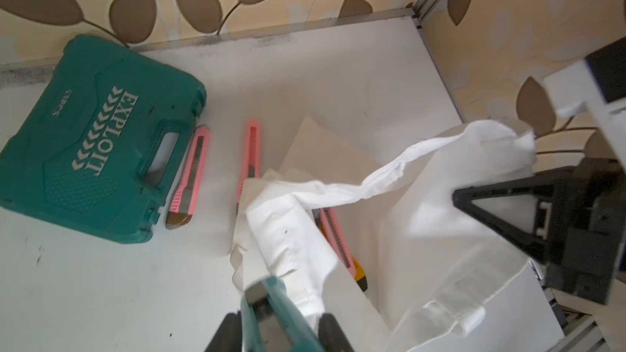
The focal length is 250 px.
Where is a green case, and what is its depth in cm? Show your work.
Position in the image: (67, 171)
Edge pixels: (58, 224), (129, 50)
Size in the image = √((129 - 58)² + (224 - 50)²) = 188 px
Real size ≈ 23.9 cm
Depth = focal length · real size / size in the image = 250 · 23.9 / 188 = 31.8 cm
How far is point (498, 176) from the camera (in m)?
0.215
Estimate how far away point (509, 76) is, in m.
0.516
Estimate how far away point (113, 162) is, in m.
0.320
